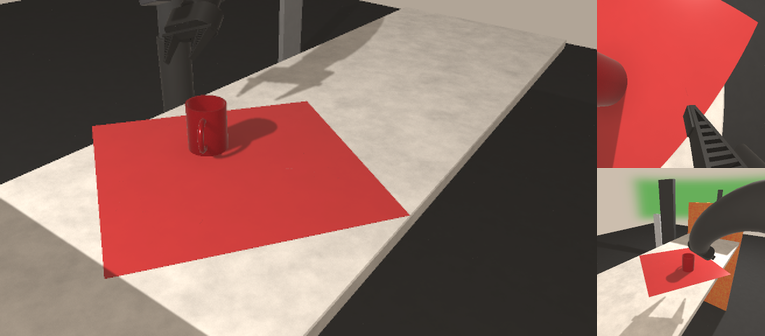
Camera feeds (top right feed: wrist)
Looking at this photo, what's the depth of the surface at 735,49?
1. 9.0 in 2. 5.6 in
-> 1
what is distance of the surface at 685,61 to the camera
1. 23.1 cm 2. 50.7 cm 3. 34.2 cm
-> 1
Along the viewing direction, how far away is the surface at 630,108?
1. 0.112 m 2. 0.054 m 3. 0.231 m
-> 3
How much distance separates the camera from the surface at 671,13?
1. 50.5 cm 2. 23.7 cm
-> 2
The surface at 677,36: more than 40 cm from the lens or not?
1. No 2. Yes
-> 1
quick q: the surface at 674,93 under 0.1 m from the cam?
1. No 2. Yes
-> 1
